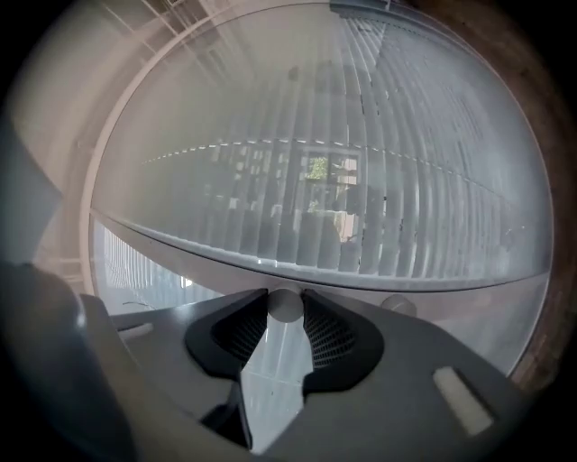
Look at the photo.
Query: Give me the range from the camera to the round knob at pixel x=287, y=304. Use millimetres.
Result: Approximately 95 mm.
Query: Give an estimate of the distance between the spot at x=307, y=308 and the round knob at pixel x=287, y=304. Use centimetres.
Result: The distance is about 1.6 cm.
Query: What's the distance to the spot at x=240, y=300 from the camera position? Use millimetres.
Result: I'd say 73 mm.
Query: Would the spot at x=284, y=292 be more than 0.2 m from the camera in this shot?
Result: no
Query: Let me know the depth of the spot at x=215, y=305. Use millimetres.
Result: I'd say 61 mm.
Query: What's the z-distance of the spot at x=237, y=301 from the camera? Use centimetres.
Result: I'd say 7.0 cm.
